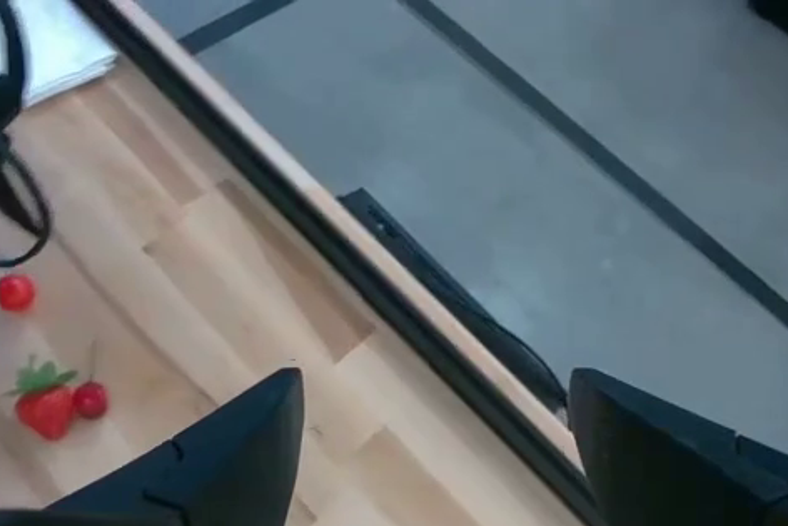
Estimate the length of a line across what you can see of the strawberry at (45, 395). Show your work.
Real span ≈ 3.6 cm
Edge pixels: (32, 427), (56, 370)
Apparent span = √((56 − 32)² + (427 − 370)²) = 62 px
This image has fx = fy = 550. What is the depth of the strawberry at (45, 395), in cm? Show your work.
Distance = focal length × real span / apparent span = 550 × 3.6 / 62 = 31.9 cm
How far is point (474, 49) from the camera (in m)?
1.709
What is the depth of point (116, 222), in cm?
40.5
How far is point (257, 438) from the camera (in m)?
0.077
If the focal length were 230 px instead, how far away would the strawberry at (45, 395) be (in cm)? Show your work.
Distance = focal length × real span / apparent span = 230 × 3.6 / 62 = 13.4 cm
